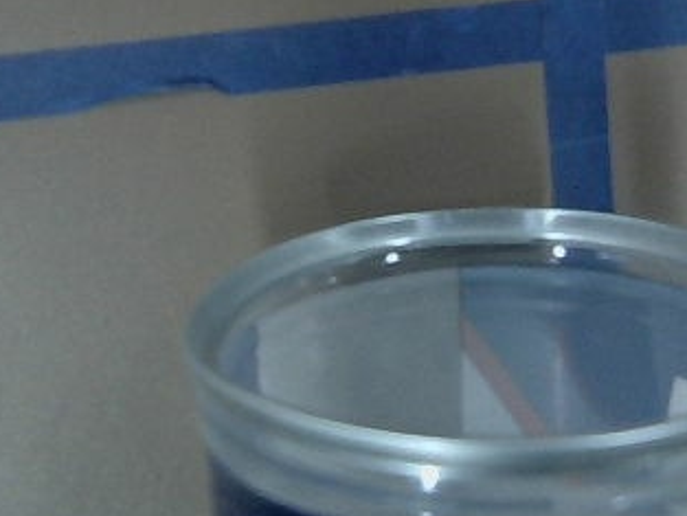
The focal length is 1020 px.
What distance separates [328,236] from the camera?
6.30 inches

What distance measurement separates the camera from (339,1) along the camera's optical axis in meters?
0.151

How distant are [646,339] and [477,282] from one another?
2.9 cm

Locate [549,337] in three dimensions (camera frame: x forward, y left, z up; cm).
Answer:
(16.4, -3.3, -1.3)

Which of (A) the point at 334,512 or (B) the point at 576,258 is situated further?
(B) the point at 576,258

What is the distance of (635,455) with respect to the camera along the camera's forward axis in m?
0.125

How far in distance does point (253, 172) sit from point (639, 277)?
65mm

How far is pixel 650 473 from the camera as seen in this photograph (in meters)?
0.127

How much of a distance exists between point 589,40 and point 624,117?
0.54 inches

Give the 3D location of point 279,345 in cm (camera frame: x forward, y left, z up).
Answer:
(16.3, 1.0, -1.4)

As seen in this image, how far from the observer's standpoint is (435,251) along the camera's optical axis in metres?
0.161

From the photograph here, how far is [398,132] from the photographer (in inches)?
6.19

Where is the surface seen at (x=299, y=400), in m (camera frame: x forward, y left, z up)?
(0.161, 0.007, -0.022)

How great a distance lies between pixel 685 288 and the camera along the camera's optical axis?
0.168 meters

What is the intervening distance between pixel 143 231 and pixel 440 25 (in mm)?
56

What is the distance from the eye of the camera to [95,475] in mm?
172

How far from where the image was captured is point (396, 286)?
0.164 m

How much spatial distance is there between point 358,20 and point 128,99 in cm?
3.7

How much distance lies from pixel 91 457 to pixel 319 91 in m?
0.070

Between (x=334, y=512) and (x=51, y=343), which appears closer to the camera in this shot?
(x=334, y=512)
